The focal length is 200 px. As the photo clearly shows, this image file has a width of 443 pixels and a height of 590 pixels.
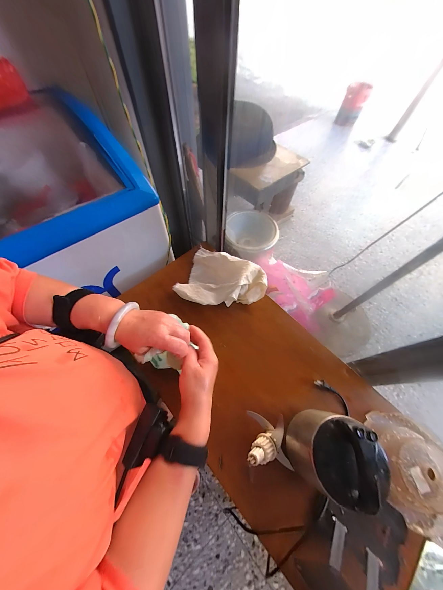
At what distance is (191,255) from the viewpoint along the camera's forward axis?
730mm

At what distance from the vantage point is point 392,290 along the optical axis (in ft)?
4.996

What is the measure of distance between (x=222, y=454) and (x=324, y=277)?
888 millimetres

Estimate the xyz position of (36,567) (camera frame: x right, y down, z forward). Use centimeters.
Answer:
(-11.9, 17.6, 12.6)

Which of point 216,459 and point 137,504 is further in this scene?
point 216,459

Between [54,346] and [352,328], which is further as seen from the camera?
[352,328]

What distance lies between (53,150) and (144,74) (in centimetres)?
33.7

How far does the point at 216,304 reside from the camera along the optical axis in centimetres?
63.2

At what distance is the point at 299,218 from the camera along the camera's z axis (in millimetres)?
1773

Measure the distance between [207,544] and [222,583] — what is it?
12.1 cm

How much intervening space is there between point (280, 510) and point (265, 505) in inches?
1.15

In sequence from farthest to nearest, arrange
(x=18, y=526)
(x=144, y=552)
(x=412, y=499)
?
(x=412, y=499)
(x=144, y=552)
(x=18, y=526)

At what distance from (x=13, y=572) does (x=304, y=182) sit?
2.672m

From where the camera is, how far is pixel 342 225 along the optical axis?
1856 millimetres

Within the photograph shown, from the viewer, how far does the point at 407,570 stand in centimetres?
39.9

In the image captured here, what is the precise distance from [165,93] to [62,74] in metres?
0.473

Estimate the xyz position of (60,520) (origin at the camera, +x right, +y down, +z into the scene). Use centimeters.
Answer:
(-12.0, 16.9, 14.7)

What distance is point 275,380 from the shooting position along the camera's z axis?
56.3cm

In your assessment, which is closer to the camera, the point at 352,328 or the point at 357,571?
the point at 357,571

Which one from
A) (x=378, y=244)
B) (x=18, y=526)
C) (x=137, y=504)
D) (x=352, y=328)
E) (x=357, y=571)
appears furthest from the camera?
(x=378, y=244)

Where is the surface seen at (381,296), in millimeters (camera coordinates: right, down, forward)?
(1185, 14, 1451)

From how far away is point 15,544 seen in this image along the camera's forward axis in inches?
4.90

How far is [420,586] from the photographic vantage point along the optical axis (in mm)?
636
